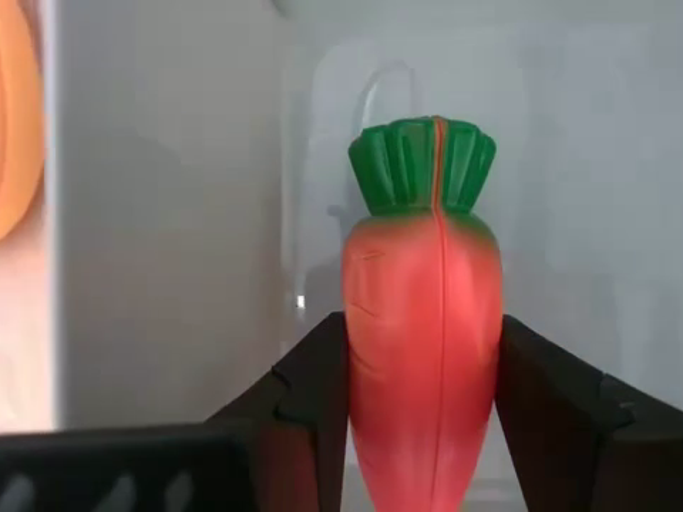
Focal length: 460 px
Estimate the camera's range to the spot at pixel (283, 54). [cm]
About 13.0 cm.

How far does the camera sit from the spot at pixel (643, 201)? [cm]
About 11.9 cm.

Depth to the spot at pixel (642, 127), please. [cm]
About 11.8 cm.

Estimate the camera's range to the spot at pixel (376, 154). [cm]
About 9.5 cm.

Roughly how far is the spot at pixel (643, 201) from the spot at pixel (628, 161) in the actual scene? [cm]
About 1.2 cm.

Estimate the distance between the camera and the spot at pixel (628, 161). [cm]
About 11.9 cm.

